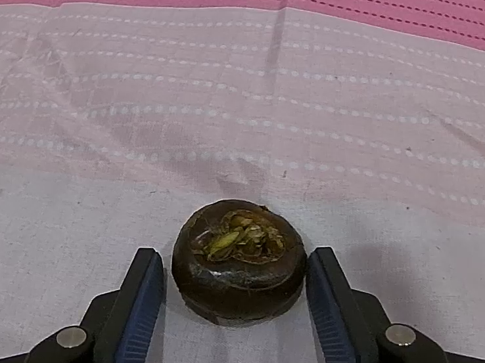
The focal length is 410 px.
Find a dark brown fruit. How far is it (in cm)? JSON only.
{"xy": [238, 290], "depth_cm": 10.2}
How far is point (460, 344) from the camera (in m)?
0.10
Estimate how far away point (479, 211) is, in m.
0.13
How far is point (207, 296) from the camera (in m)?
0.10
